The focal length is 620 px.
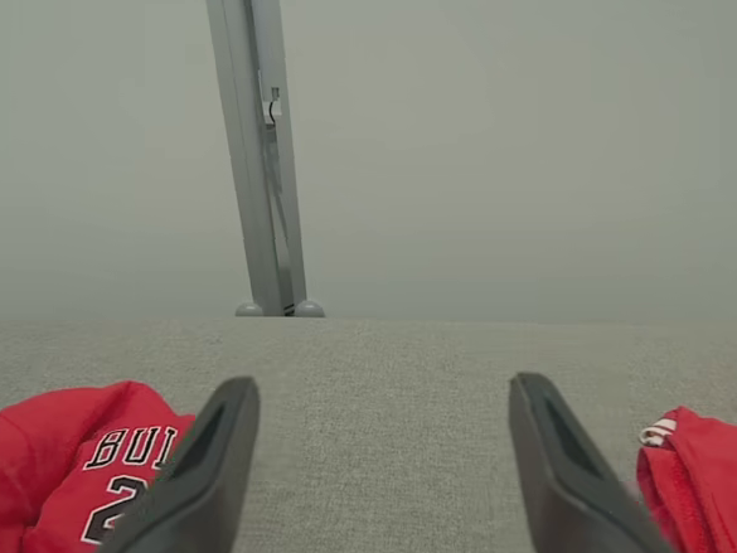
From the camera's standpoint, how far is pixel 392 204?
0.743 m

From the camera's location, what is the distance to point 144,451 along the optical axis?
0.850ft

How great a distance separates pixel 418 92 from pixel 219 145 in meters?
0.234

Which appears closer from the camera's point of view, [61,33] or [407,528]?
[407,528]

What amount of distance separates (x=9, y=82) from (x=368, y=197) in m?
0.431

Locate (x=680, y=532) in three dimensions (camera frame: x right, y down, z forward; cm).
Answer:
(11.8, 9.7, 22.5)

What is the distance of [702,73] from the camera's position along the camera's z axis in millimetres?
633

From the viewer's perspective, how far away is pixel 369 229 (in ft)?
2.494

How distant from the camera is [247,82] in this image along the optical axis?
0.708 meters

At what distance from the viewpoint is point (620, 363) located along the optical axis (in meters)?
0.418

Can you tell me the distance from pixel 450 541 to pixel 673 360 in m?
0.240

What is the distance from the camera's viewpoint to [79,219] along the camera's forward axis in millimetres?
795

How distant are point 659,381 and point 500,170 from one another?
36.2 cm

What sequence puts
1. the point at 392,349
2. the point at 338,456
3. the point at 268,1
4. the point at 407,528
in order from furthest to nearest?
1. the point at 268,1
2. the point at 392,349
3. the point at 338,456
4. the point at 407,528

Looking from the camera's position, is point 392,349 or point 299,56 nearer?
point 392,349

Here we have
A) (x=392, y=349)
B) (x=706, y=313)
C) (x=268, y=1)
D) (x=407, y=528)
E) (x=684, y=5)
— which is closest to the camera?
(x=407, y=528)

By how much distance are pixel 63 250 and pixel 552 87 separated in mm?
627

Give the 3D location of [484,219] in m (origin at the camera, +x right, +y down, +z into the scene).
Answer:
(0.132, -0.064, 0.730)

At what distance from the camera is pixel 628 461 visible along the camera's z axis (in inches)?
12.33

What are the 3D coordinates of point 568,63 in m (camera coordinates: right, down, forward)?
(0.201, -0.214, 0.651)

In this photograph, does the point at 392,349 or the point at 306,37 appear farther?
the point at 306,37

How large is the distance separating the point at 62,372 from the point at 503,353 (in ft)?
0.992

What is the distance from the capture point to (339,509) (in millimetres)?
286
